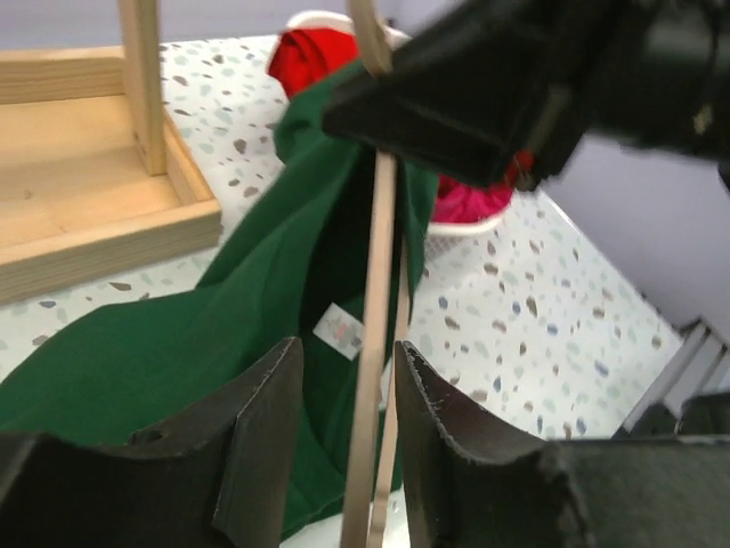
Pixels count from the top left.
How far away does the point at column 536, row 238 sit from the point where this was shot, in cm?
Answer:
62.4 cm
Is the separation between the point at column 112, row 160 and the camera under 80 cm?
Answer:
yes
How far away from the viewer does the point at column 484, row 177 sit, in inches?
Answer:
7.6 in
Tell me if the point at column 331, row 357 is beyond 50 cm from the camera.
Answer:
no
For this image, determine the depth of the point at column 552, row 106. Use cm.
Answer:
16.8 cm
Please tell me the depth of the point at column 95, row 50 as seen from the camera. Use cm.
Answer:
45.5 cm
